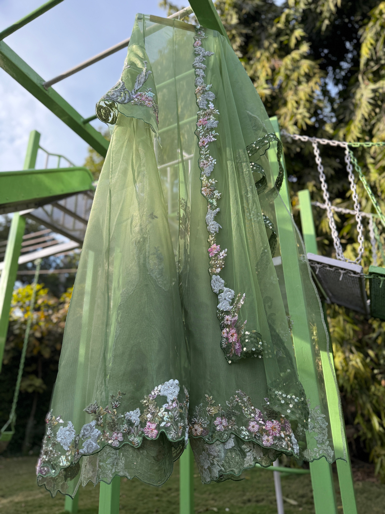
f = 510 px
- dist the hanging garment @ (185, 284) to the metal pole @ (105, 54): 3.1 ft
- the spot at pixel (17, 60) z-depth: 5.2 ft
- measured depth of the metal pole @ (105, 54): 5.6 ft
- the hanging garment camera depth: 3.9 ft
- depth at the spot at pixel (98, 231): 3.9 ft
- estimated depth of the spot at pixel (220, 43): 4.8 ft
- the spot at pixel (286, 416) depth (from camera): 3.3 ft
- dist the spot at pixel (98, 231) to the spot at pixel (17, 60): 2.5 ft
